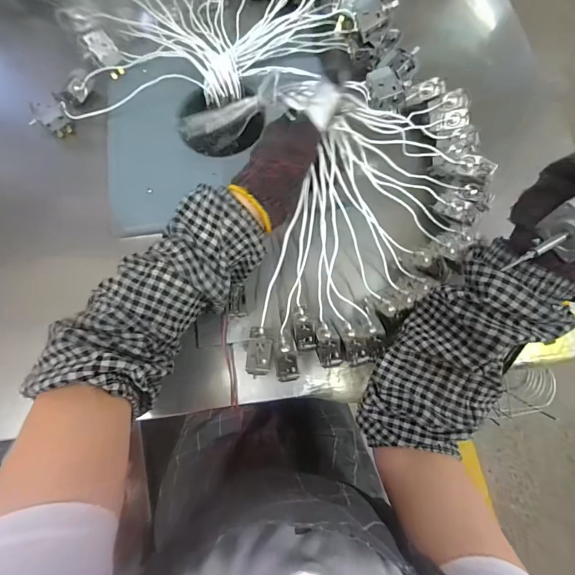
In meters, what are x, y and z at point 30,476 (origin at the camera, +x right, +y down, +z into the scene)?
(-0.173, 0.128, 0.219)

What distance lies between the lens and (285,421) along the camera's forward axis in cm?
56.5

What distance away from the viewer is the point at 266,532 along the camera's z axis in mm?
261

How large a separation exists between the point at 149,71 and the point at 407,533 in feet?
2.21

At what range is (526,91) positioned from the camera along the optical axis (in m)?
0.59

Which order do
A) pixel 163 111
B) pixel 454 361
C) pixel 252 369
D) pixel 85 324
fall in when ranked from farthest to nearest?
pixel 163 111, pixel 252 369, pixel 454 361, pixel 85 324

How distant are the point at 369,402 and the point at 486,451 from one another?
3.769 ft

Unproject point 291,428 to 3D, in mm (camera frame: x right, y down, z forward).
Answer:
(7, 236, 541)

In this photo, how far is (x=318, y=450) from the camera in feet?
1.63

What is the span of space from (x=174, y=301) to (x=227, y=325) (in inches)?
4.31

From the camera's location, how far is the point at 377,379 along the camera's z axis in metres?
0.33

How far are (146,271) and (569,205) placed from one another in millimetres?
335

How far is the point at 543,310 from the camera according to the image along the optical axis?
27.1cm

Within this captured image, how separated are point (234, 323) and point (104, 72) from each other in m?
0.42

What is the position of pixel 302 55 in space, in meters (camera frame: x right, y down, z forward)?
(0.023, -0.353, 0.494)

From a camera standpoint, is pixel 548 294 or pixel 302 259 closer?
pixel 548 294

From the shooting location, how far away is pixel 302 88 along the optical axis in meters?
0.32

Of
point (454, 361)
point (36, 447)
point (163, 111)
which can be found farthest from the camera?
point (163, 111)

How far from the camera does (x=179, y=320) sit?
11.77 inches

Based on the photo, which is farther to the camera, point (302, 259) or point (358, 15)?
point (358, 15)

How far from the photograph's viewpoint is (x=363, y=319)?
363 mm

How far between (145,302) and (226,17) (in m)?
0.55

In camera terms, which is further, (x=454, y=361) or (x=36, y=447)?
(x=454, y=361)
